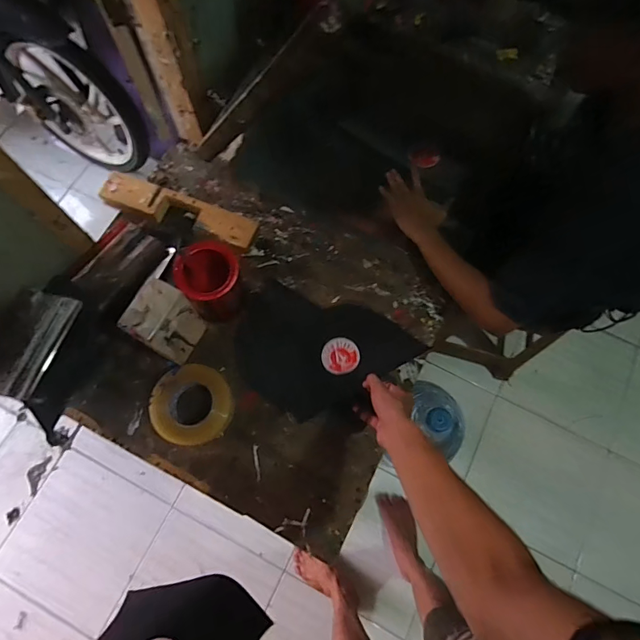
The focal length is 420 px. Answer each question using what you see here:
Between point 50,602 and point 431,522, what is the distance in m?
1.36

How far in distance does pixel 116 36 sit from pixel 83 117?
67.4 cm

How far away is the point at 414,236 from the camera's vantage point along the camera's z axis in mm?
898

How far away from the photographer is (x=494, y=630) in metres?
0.35

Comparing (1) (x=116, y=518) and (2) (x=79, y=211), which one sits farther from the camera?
(2) (x=79, y=211)

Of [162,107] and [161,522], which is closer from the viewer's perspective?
[162,107]

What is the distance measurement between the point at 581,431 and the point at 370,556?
86.6 centimetres

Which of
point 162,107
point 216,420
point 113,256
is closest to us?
point 216,420

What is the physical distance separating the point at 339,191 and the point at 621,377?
1.25 m

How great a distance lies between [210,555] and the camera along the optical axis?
4.310 feet

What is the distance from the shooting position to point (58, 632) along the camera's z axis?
1.22 m

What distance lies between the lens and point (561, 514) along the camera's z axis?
141.1 cm

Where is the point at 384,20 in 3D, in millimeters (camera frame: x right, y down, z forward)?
(174, -809, 1130)

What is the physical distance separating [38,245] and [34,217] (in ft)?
0.16

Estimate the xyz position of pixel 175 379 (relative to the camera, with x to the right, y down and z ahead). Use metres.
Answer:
(-0.261, 0.107, 0.755)

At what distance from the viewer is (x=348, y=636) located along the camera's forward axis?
957 mm

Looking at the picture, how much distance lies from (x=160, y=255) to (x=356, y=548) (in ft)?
3.41

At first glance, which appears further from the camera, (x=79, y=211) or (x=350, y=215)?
(x=79, y=211)

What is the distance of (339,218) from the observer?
1.25m

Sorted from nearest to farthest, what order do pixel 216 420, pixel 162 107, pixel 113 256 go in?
pixel 216 420 < pixel 113 256 < pixel 162 107

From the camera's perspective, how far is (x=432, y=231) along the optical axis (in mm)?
878

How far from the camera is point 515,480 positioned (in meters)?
1.44

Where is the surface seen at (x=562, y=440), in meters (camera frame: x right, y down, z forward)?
(0.871, 0.433, 1.502)
